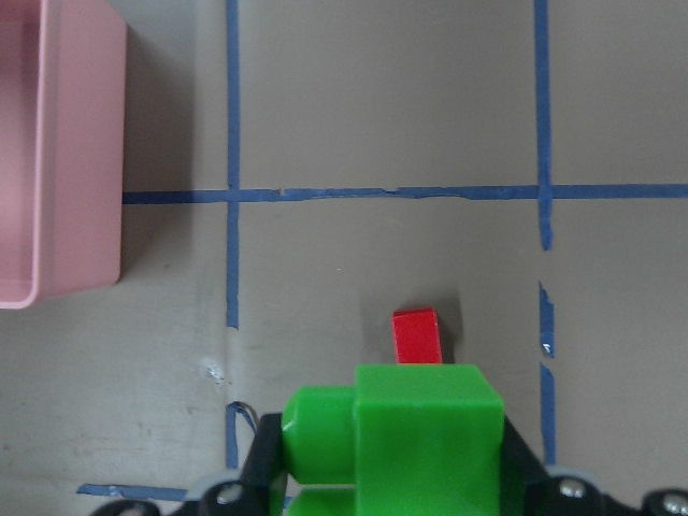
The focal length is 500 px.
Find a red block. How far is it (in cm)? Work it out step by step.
Location: (414, 327)
Edges: (395, 340), (438, 334)
Span in pixels = sqrt((438 - 395)**2 + (340 - 334)**2) = 43 px
True span ~ 3.0 cm
Distance = focal length * true span / span in pixels = 500 * 3.0 / 43 = 34.9 cm
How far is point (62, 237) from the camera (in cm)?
32.9
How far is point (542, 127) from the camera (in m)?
0.365
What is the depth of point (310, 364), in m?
0.387
